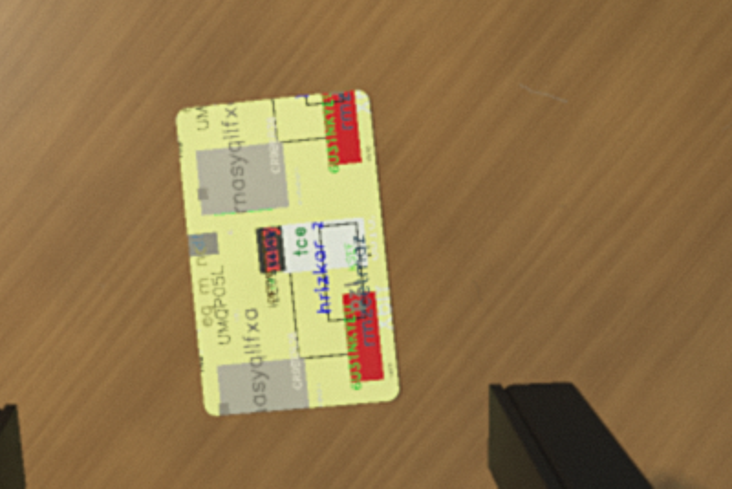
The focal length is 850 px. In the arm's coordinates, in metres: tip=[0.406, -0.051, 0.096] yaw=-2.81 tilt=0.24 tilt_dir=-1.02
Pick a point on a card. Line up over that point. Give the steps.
Card: at (288, 253)
Where the gripper would land: (289, 278)
Offset right in the picture ≈ 0.000 m
Offset up in the picture ≈ 0.007 m
Picture right, in the arm's axes = (cos(yaw), sin(yaw)) = (cos(-2.81), sin(-2.81)) = (-0.946, -0.326)
Picture up, in the arm's axes = (-sin(yaw), cos(yaw)) = (0.326, -0.946)
Move = offset right * picture right + offset up * picture up = 0.000 * (-0.946, -0.326) + 0.007 * (0.326, -0.946) = (0.002, -0.007) m
New position = tip + move = (0.406, -0.051) + (0.002, -0.007) = (0.408, -0.058) m
Length of the move = sqrt(0.002^2 + (-0.007)^2) = 0.007 m
Lined up before the move (within 0.02 m)? 0.007 < 0.02, so yes
